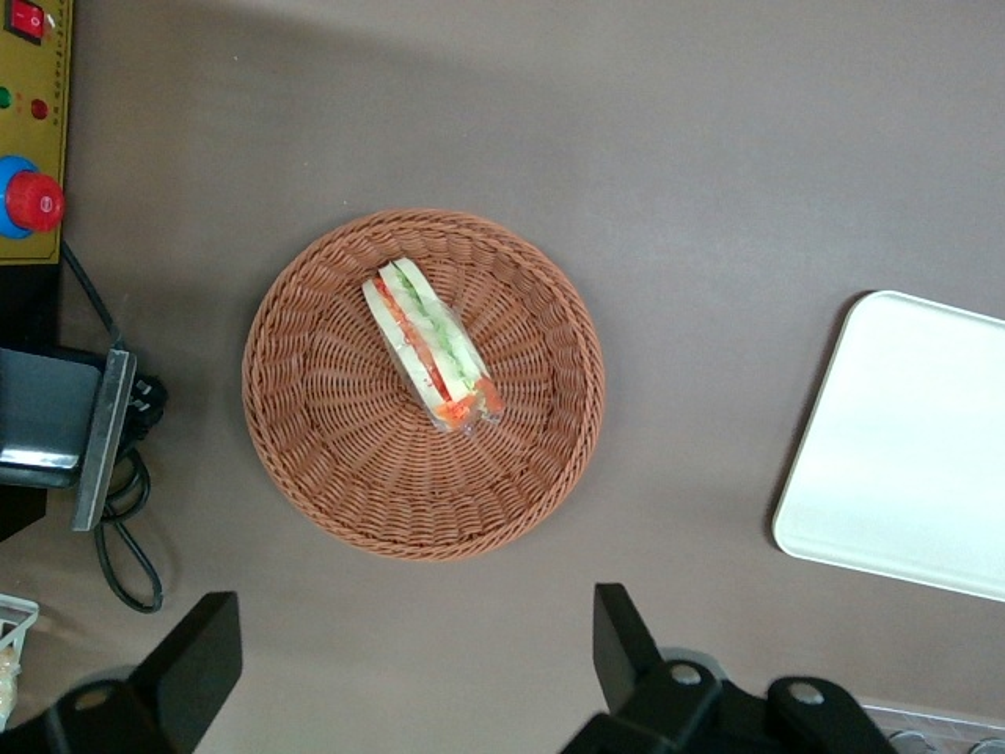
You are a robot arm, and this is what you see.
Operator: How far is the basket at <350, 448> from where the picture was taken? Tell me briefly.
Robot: Seen from the camera, the basket at <350, 448> lies at a depth of 54.5 cm.
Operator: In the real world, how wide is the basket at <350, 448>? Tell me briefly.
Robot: Width-wise, the basket at <350, 448> comes in at 29.1 cm.
